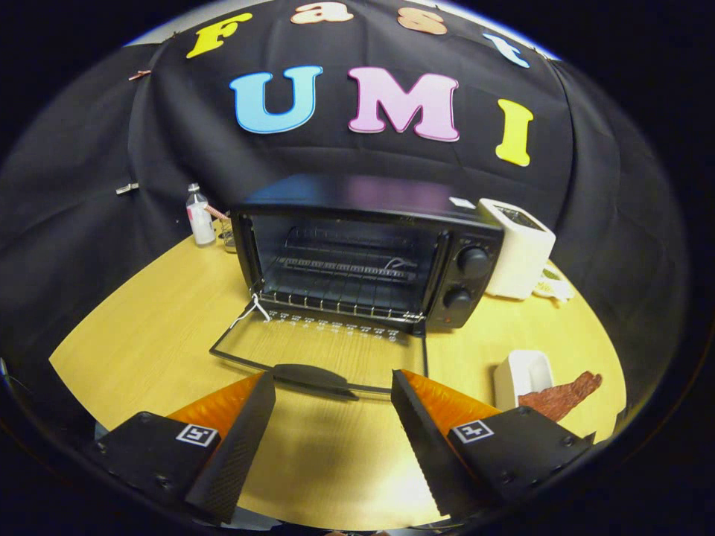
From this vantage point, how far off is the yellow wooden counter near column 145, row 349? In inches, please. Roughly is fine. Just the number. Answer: 10
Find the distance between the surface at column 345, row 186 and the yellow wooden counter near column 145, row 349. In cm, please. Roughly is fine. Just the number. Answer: 45
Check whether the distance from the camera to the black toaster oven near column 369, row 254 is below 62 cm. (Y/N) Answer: Y
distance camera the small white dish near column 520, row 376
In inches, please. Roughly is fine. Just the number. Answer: 9
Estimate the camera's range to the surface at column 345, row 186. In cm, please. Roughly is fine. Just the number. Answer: 36
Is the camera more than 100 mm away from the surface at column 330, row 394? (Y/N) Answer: Y
